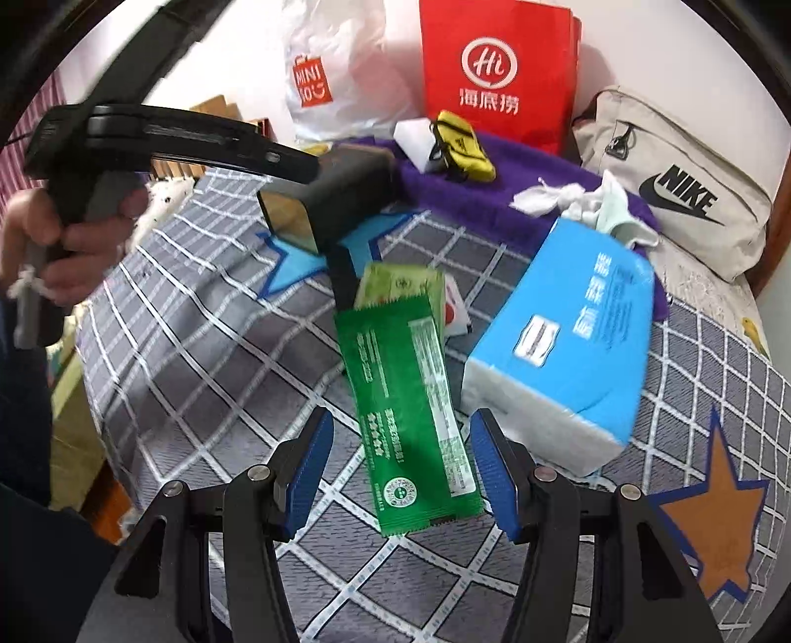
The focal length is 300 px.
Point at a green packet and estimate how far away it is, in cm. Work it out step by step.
Location: (421, 474)
Opposite edges: (359, 425), (451, 405)
Size in pixels = √((451 - 359)² + (425 - 405)²) = 94 px
Actual size ≈ 4.9 cm
Distance = focal length × actual size / size in pixels = 300 × 4.9 / 94 = 15.6 cm
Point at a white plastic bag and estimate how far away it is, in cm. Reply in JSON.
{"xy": [344, 85], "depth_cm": 35.0}
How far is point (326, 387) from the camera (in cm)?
18.2
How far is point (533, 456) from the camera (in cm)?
15.0
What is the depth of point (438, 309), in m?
0.18
